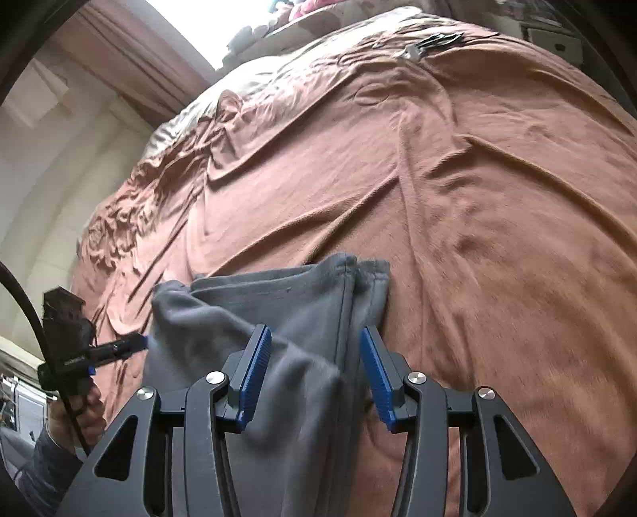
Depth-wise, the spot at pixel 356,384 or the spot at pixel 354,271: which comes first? spot at pixel 356,384
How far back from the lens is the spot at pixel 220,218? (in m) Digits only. 0.316
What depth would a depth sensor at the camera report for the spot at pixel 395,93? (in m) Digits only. 0.265
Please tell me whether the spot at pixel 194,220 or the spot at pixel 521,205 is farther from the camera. spot at pixel 194,220
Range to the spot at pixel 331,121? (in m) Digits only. 0.303
